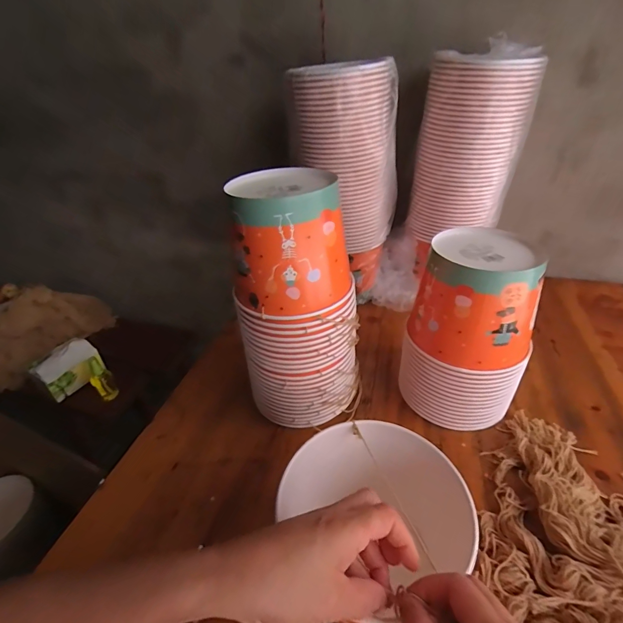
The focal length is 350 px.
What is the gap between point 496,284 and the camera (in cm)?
39.3

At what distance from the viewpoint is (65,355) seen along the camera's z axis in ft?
2.727

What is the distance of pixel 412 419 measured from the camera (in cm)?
52.3

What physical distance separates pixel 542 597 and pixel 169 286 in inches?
46.72

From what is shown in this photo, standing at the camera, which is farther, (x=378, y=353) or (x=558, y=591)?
(x=378, y=353)

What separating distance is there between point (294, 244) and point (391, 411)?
1.016ft

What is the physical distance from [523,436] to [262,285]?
0.393 m

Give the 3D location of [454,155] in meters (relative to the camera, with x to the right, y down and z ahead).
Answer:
(0.243, -0.264, 0.600)

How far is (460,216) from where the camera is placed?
660mm

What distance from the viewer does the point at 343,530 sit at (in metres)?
0.231

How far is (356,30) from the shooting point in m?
0.661

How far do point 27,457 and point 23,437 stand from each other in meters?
0.053

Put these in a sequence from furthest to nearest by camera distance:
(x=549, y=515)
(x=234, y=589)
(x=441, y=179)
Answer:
(x=441, y=179) → (x=549, y=515) → (x=234, y=589)

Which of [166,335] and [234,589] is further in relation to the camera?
[166,335]

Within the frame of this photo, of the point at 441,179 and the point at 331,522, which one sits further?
the point at 441,179

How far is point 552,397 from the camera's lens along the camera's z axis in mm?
540

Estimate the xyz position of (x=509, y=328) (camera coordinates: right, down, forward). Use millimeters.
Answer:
(232, 20, 417)

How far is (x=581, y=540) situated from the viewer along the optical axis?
14.01 inches

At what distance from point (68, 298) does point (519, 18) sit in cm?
119.8

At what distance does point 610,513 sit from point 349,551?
0.368m

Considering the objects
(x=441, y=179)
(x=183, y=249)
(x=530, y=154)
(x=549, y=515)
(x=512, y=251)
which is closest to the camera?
(x=549, y=515)

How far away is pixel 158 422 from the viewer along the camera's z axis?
538mm

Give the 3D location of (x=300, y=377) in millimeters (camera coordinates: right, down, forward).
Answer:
(-15, 87, 466)
